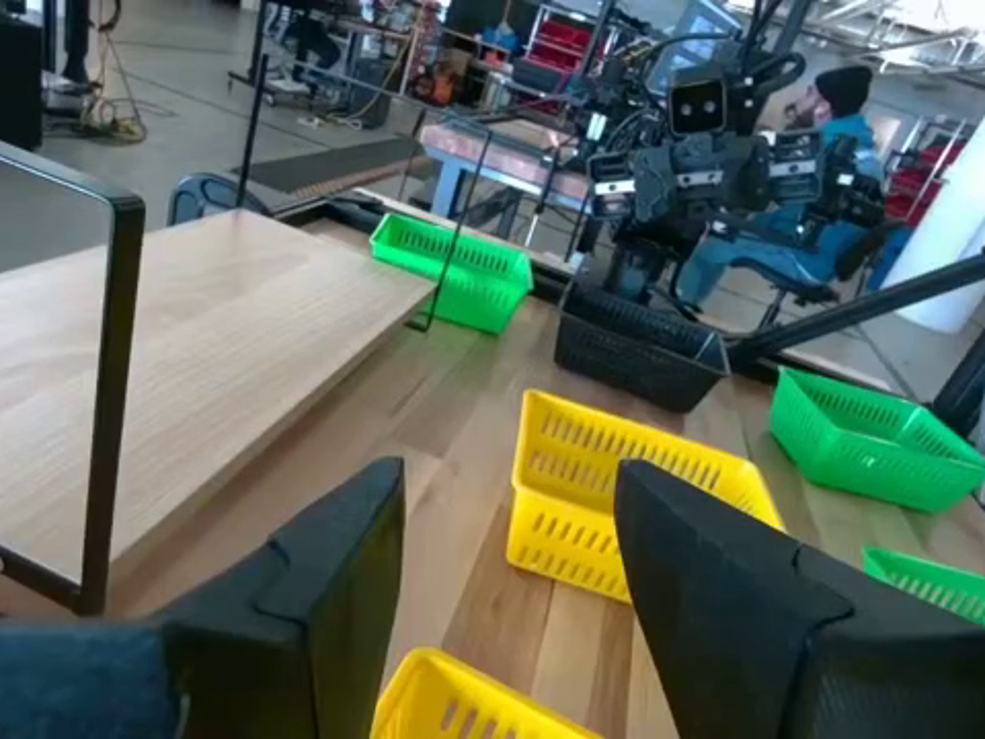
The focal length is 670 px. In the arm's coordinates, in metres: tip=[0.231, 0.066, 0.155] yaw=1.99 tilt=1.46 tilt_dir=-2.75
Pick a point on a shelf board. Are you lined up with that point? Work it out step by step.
Shelf board: pixel (191, 360)
Where the gripper would land if it went straight down: below the image
Offset right in the image ≈ -0.133 m
Offset up in the image ≈ 0.243 m
Image right, in the arm's axes = (cos(yaw), sin(yaw)) = (cos(1.99), sin(1.99)) = (-0.407, 0.913)
Image up, in the arm's axes = (-sin(yaw), cos(yaw)) = (-0.913, -0.407)
Move = offset right · image right + offset up · image up = -0.133 · (-0.407, 0.913) + 0.243 · (-0.913, -0.407) = (-0.168, -0.220) m
Target = tip + move = (0.231, 0.066) + (-0.168, -0.220) = (0.063, -0.154) m
Length of the move = √((-0.168)² + (-0.220)²) = 0.277 m
Lined up (within 0.02 m)? 0.277 ≥ 0.02, so no
